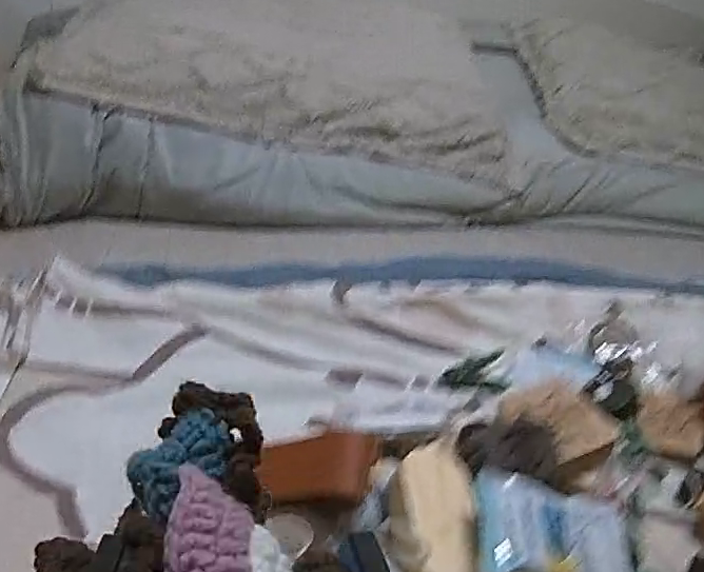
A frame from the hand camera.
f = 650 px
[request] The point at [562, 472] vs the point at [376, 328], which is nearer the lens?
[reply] the point at [562, 472]
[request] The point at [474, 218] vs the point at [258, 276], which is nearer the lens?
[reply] the point at [258, 276]
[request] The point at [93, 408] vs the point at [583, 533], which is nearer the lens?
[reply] the point at [583, 533]
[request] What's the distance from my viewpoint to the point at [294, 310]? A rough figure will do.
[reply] roughly 54 cm
